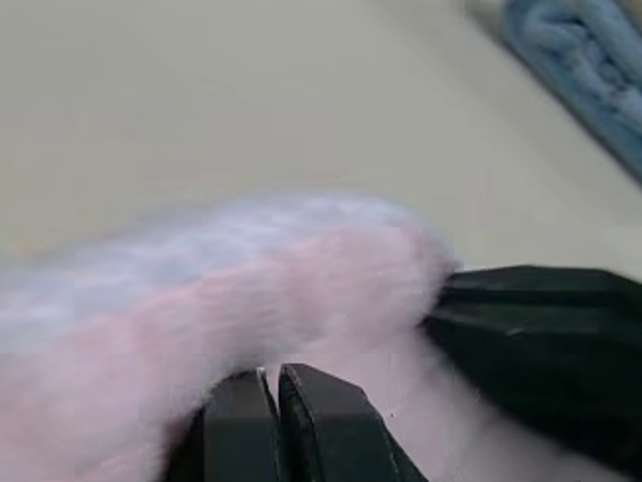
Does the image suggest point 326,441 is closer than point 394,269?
Yes

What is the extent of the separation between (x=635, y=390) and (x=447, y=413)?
3.1 centimetres

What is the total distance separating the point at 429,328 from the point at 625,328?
32 millimetres

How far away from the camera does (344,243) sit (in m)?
0.119

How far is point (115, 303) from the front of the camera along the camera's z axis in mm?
79

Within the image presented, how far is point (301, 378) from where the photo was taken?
8.4 centimetres

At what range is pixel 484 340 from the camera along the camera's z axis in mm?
135

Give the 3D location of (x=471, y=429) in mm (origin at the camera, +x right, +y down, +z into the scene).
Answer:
(24, 31, 130)

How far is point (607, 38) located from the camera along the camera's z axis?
39.2 centimetres

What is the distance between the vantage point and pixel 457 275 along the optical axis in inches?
5.73

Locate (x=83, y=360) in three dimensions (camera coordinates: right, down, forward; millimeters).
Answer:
(-22, 11, 71)

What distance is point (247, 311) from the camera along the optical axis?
9.3 centimetres

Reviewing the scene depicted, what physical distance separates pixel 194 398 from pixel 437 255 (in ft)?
0.229

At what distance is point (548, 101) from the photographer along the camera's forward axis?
38.2cm

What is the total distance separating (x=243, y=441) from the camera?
0.234 ft

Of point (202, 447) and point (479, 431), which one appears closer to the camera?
point (202, 447)

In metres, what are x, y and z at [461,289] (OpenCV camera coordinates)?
(0.024, 0.009, 0.141)

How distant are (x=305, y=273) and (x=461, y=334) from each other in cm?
4.0

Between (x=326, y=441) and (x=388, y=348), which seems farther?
(x=388, y=348)

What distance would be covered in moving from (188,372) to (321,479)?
0.066ft

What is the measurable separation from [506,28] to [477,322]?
320 mm
